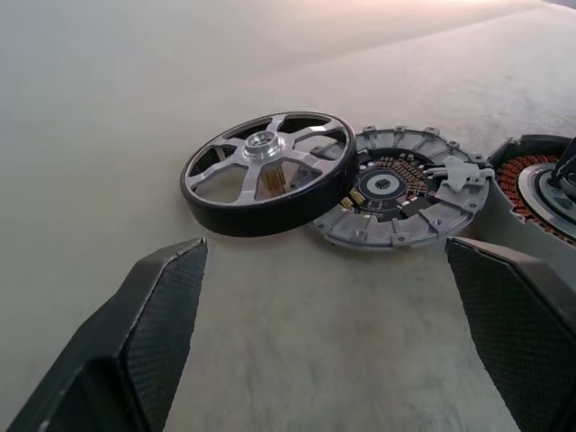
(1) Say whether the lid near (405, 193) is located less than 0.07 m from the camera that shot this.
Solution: No.
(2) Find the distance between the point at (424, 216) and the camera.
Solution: Close to 0.158 m.
